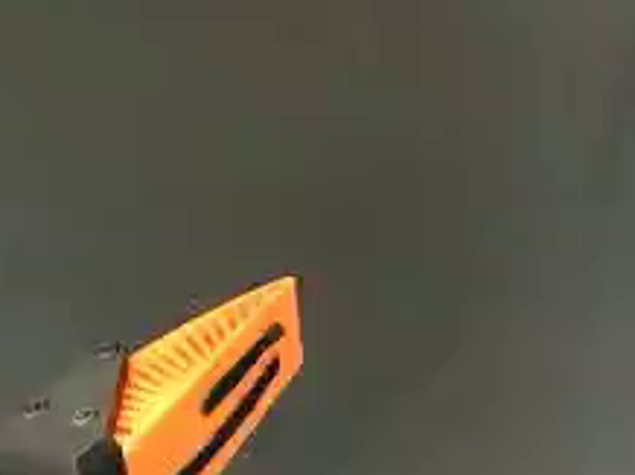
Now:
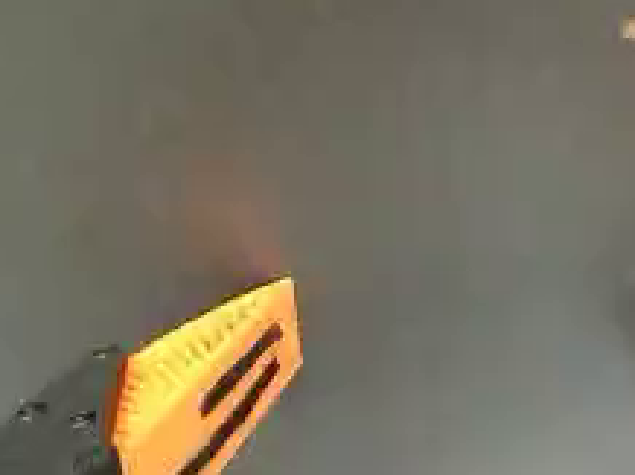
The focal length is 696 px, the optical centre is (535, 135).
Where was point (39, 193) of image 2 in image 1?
[373, 118]
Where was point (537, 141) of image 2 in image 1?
out of view
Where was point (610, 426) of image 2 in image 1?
out of view
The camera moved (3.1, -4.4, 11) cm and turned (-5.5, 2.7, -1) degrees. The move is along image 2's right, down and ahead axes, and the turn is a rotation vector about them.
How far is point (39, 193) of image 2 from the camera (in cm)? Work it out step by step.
In image 1: (373, 118)
Lens distortion: small
With the camera's turn undone = (373, 118) rotated by (5.5, -2.7, 1) degrees = (338, 47)
Parallax in x = 338 - 39 = 299 px
Pixels from centre = 338 - 535 = -197 px
Depth = (focal length * move right - pixels from centre * move ahead) / parallax = (696 * 3.1 - (-197) * 11) / 299 = (2157.6 - (-2167)) / 299 = 4324.6 / 299 = 14.5 cm
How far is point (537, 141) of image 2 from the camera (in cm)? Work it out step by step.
In image 1: out of view, so can't triangulate
Estimated depth ~ 17.0 cm
